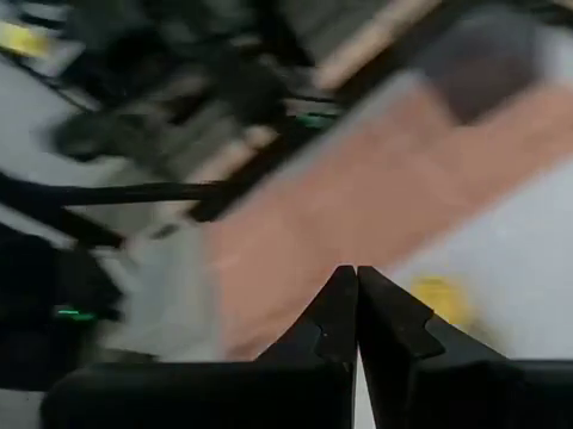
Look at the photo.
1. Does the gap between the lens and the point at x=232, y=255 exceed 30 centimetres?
yes
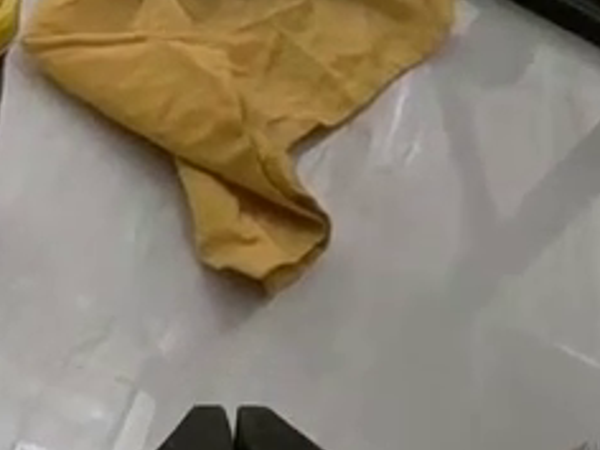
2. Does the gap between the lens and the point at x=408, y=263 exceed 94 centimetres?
no
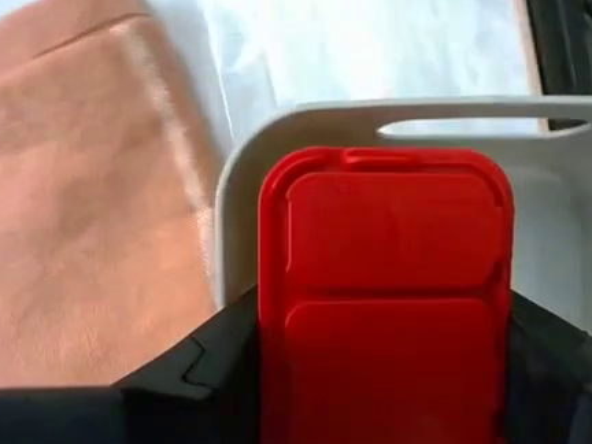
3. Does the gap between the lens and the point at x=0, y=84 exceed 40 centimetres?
no
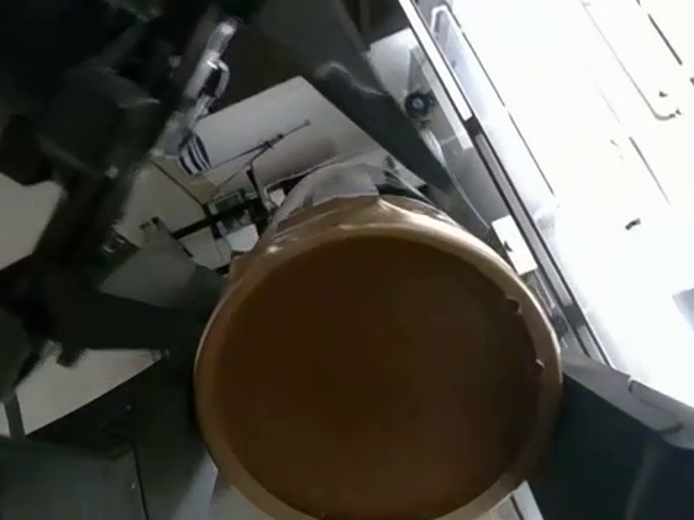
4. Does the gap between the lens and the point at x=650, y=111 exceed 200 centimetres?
yes
